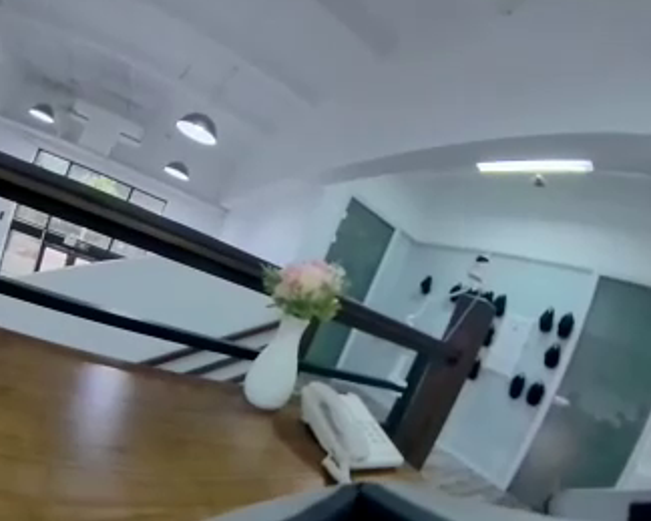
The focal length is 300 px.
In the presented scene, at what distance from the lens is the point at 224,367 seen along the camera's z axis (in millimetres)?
2695

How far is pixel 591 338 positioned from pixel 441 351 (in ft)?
9.797

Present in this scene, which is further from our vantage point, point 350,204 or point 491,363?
point 350,204

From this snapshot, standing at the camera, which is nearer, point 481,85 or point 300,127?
point 481,85

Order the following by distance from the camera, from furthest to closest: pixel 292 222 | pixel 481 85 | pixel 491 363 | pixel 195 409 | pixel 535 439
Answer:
1. pixel 292 222
2. pixel 491 363
3. pixel 535 439
4. pixel 481 85
5. pixel 195 409

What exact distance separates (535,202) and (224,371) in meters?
4.587

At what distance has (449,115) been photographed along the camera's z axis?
7.989ft

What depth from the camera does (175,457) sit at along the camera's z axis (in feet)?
1.318

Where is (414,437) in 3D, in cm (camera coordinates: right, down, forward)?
(51.9, 100.9, 149.4)

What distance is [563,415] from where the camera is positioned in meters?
2.682

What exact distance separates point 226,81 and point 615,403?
730.1cm

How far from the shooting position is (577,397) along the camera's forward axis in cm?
266.2

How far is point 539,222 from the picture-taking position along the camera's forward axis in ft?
12.375

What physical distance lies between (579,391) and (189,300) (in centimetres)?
441.4

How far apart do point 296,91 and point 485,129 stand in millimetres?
3845

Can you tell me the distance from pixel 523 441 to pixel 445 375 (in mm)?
2638

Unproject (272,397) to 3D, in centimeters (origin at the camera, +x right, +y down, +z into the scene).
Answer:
(-14.4, 34.8, 72.3)

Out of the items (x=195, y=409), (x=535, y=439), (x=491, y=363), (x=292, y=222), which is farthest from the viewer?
(x=292, y=222)

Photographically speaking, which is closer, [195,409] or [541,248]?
[195,409]

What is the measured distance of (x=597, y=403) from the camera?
8.076 feet

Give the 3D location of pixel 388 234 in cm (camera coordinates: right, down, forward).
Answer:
(112.7, -48.9, 545.4)

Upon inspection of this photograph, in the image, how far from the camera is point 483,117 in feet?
6.934

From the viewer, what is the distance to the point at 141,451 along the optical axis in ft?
1.248
